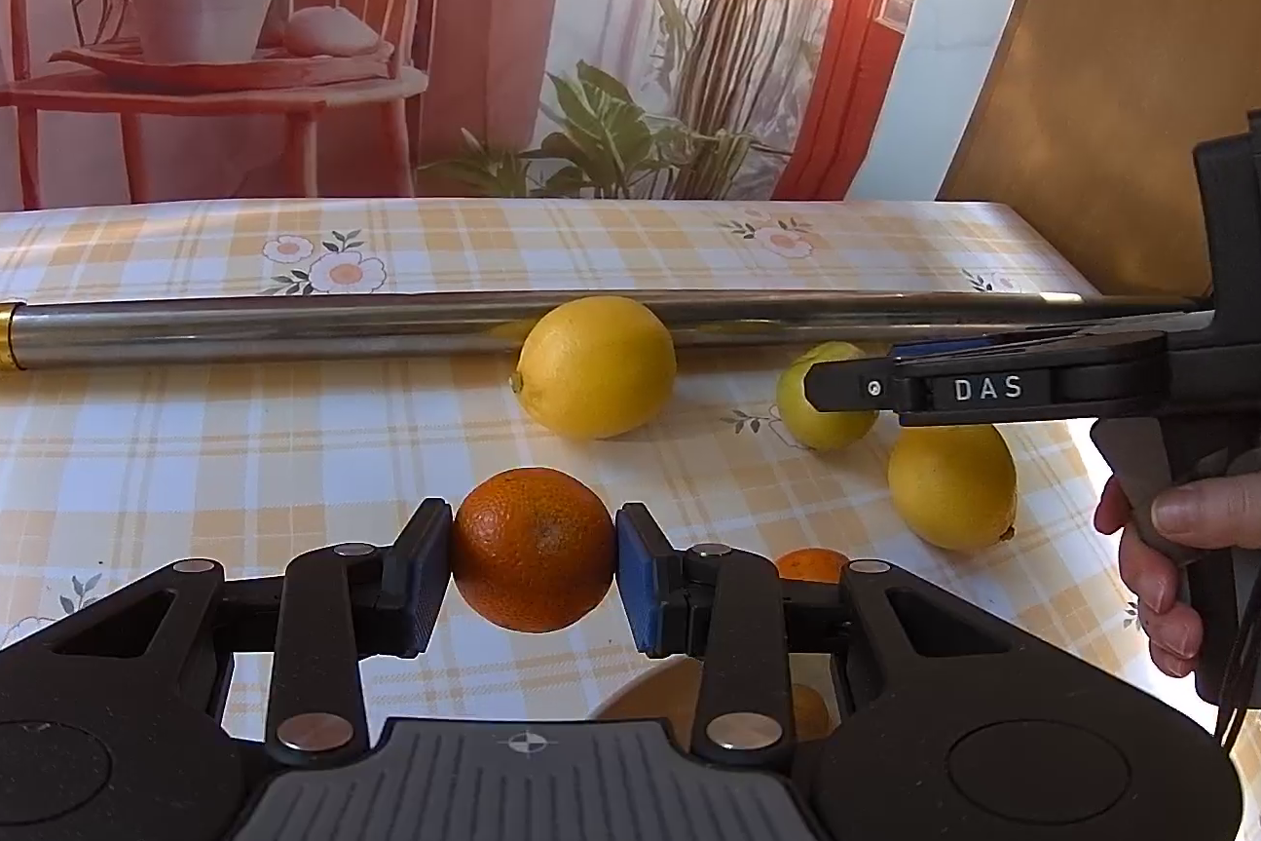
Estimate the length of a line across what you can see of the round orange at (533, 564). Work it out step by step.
Actual size ≈ 3.4 cm
Edges: (533, 467), (533, 633)
Apparent size = 633 - 467 = 166 px
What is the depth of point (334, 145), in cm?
68.7
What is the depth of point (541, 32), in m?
0.648
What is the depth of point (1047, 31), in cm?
49.7
